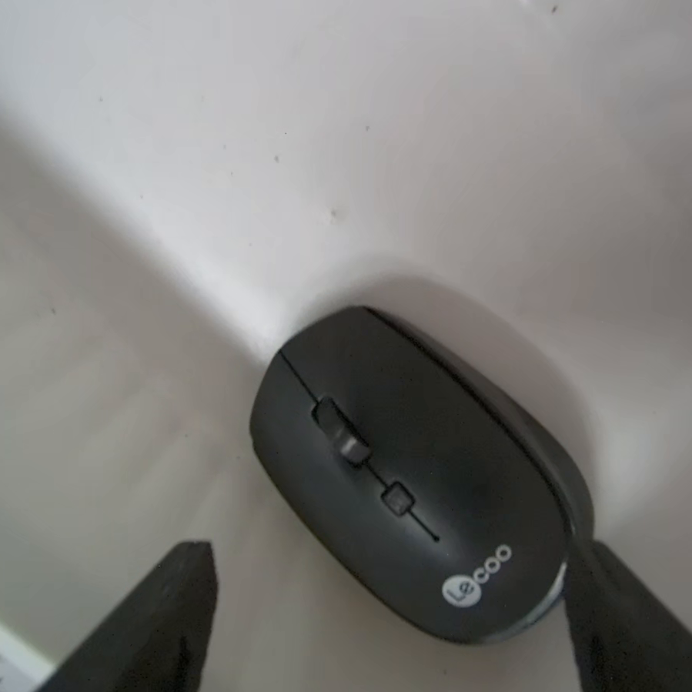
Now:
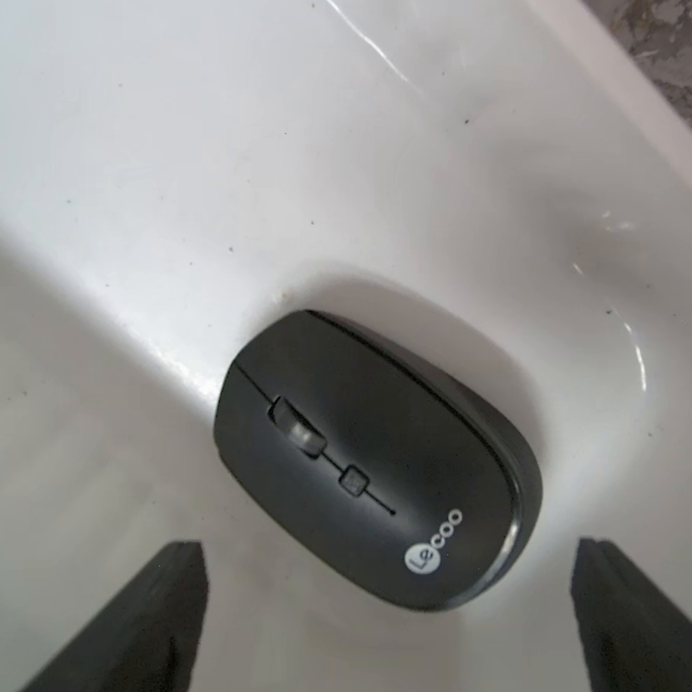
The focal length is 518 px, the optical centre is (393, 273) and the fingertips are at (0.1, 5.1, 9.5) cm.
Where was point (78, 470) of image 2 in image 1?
[108, 398]
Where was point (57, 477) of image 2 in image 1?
[84, 403]
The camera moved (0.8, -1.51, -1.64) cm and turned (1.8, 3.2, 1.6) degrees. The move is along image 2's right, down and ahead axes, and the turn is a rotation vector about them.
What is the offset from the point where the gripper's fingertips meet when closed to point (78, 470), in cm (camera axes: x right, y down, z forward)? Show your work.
In image 1: (108, 398)
Lens distortion: small, but non-square pixels can throw off triangulation
Depth by eye ≈ 14.0 cm
Right of the camera ≈ -8.5 cm
Down from the camera ≈ 5.0 cm
Offset = (right, down, depth) - fingertips = (-8.5, 5.0, 14.0) - (0.1, 5.1, 9.5) = (-8.6, -0.1, 4.5) cm
Between the fingers? no
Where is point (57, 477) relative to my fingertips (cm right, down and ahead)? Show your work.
In image 1: (84, 403)
Lens distortion: small, but non-square pixels can throw off triangulation
Depth by eye ≈ 13.6 cm
Right of the camera ≈ -8.8 cm
Down from the camera ≈ 5.0 cm
Offset = (right, down, depth) - fingertips = (-8.8, 5.0, 13.6) - (0.1, 5.1, 9.5) = (-8.9, -0.1, 4.1) cm
Between the fingers? no
